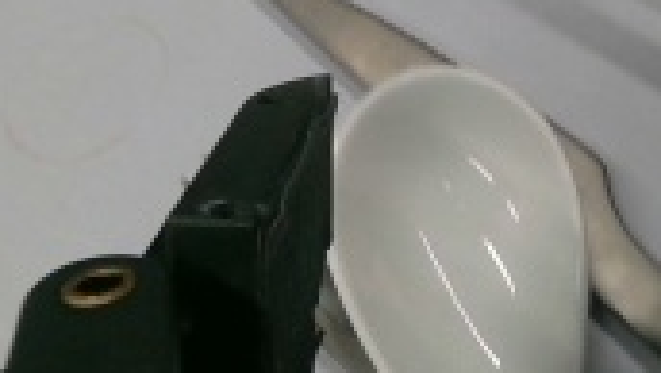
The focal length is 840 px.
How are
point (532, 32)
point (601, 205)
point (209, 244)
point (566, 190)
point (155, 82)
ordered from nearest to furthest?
point (209, 244), point (566, 190), point (601, 205), point (532, 32), point (155, 82)

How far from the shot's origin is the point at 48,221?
180 mm

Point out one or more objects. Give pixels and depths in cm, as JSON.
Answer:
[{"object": "white ceramic spoon", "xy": [463, 251], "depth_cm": 12.5}, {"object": "serrated metal knife", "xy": [313, 24], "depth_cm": 18.1}]

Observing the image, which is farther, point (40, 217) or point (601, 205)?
point (40, 217)

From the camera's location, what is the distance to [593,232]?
0.143 metres

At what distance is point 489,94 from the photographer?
0.123 m

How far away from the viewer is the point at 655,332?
0.134m

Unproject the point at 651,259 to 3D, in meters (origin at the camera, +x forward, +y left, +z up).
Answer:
(0.139, -0.055, -0.013)

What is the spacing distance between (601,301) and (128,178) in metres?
0.097

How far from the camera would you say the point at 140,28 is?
0.198 meters

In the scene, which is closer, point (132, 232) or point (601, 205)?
point (601, 205)

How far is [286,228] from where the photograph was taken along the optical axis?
7.7 centimetres

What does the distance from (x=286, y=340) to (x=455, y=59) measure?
10.3 centimetres

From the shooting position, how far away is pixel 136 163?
18.0cm

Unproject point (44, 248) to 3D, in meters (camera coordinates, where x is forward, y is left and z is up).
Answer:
(0.177, 0.056, -0.012)

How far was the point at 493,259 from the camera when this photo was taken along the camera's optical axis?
0.125 metres

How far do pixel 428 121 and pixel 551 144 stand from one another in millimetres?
19

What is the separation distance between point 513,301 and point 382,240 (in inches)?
0.96
